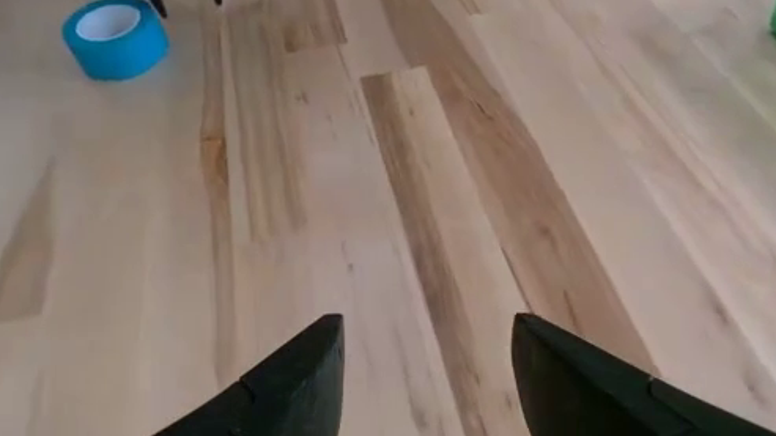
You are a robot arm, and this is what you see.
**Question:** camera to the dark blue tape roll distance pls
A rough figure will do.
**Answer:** 14 in.

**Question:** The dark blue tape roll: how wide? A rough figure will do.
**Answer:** 2 in.

